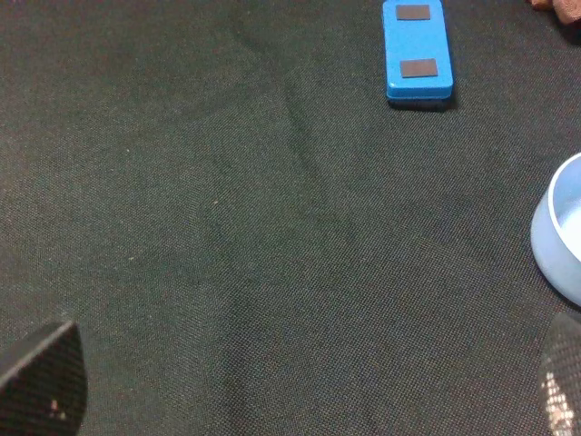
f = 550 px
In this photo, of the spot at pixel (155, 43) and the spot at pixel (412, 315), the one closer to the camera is the spot at pixel (412, 315).
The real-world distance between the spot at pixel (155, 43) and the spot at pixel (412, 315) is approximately 34.2 cm.
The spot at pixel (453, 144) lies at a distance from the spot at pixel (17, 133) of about 36.1 cm.
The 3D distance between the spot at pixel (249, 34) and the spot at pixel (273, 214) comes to 20.4 cm.
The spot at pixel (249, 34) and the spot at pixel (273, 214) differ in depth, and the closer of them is the spot at pixel (273, 214).
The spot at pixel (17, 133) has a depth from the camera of 46.2 cm.
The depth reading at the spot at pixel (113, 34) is 52.7 cm.
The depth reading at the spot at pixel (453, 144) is 45.7 cm.
